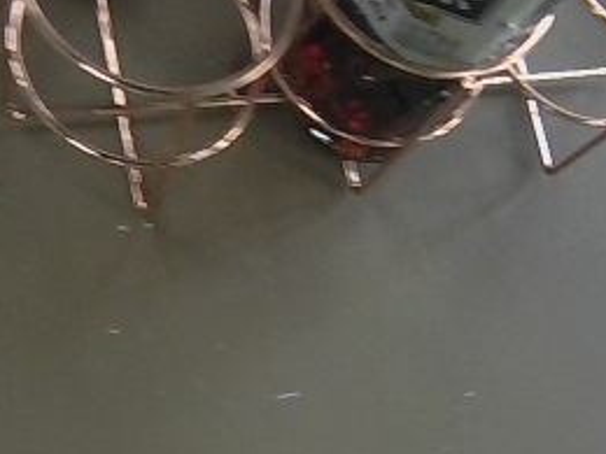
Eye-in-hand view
**Question:** What distance is pixel (x=362, y=180) from the camera at?
**Answer:** 0.470 m

**Question:** How far back from pixel (x=8, y=310) is pixel (x=565, y=64) along the optical axis?
**Answer:** 0.076 m

**Question:** What's the as-the-crow-flies distance from pixel (x=362, y=180) to pixel (x=565, y=64)?
**Answer:** 0.112 m

**Question:** Is it more than 0.6 m from the camera to pixel (x=579, y=159)? (Y/N)
**Answer:** N

